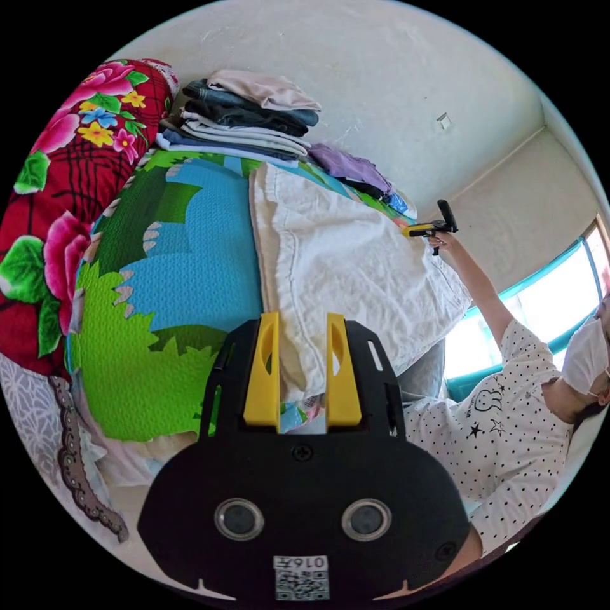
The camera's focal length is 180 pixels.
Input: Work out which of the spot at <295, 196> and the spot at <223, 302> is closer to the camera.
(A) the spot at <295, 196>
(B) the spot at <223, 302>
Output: B
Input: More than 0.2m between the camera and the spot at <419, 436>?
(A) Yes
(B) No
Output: A
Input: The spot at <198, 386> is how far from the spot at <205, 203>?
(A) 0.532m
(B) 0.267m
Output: B
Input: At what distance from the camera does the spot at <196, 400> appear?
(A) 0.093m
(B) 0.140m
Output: B
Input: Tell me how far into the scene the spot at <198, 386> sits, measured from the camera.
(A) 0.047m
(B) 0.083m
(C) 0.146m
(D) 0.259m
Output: C
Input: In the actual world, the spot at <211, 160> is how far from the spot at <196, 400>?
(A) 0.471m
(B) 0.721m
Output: A
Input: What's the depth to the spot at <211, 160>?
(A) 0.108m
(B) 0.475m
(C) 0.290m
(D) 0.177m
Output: C
